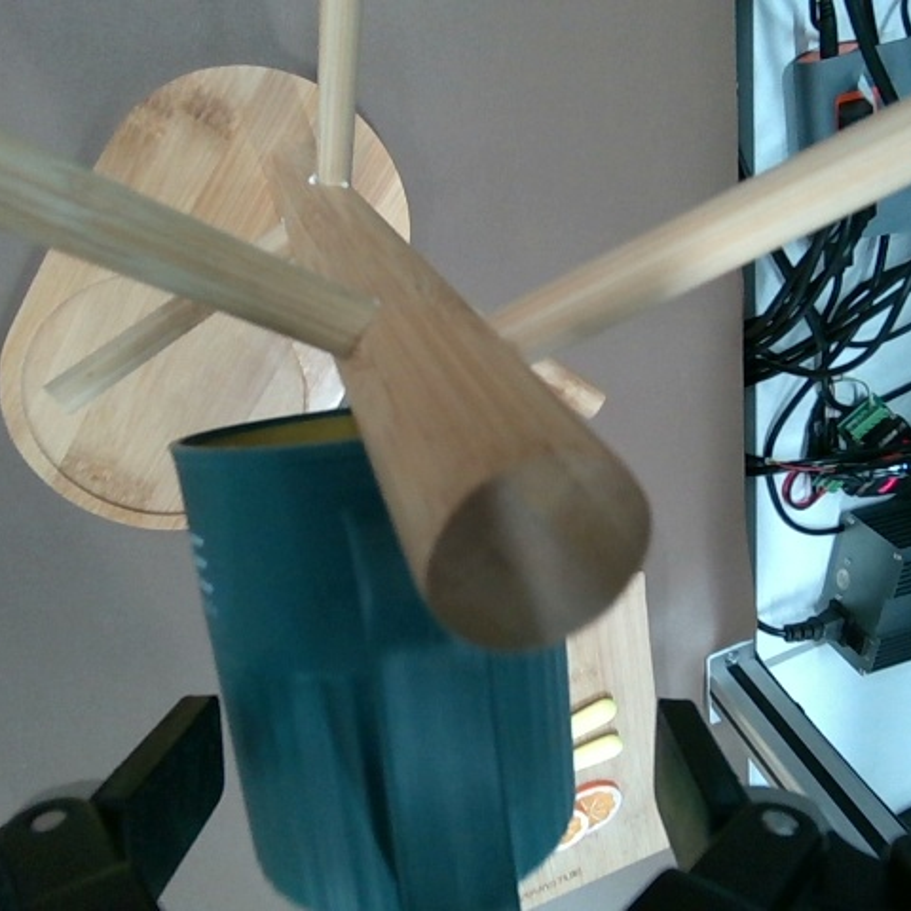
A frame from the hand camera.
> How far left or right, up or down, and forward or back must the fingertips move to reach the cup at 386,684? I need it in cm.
0.3 to the left, 3.7 up, 5.8 back
